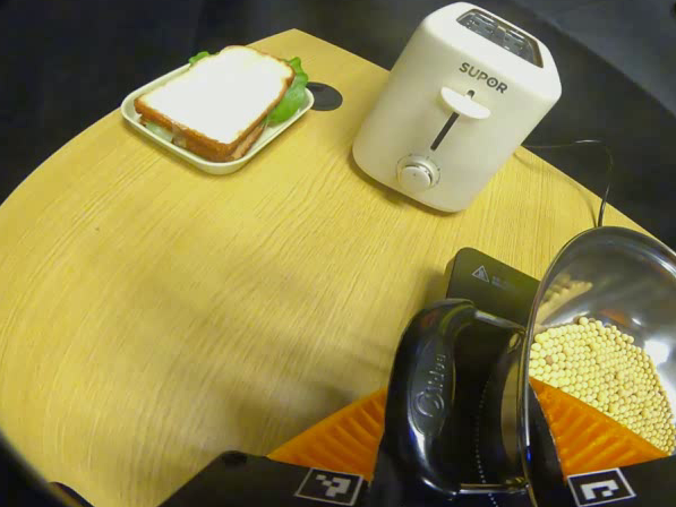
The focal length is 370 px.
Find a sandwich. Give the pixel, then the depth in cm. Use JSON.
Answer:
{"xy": [213, 104], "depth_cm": 24.1}

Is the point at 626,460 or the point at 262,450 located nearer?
the point at 626,460

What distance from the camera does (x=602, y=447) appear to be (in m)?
0.068

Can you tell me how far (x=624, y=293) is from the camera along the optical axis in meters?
0.185

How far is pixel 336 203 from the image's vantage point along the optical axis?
0.895 ft

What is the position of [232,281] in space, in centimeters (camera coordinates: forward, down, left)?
(21.4, 1.9, 6.5)

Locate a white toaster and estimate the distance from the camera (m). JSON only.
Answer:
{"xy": [451, 109], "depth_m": 0.206}

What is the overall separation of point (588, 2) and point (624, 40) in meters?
0.088

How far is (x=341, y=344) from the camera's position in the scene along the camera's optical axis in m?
0.209

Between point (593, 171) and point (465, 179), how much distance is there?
42.9 cm

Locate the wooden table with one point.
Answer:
(150,294)

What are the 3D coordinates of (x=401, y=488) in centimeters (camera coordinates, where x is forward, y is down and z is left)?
(8.2, 7.5, -1.0)

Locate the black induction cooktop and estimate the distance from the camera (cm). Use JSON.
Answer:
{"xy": [479, 280], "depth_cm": 21.0}

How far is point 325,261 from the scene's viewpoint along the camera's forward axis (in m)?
0.240

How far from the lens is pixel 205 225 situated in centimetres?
22.9

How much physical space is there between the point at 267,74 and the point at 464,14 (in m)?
0.180

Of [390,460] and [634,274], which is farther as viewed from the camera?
[634,274]

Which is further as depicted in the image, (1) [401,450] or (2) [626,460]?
(1) [401,450]

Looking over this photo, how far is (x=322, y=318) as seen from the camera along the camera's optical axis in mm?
216

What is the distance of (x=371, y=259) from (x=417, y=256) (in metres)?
0.038

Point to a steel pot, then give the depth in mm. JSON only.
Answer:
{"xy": [660, 307], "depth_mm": 179}

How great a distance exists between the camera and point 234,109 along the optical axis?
24.7cm
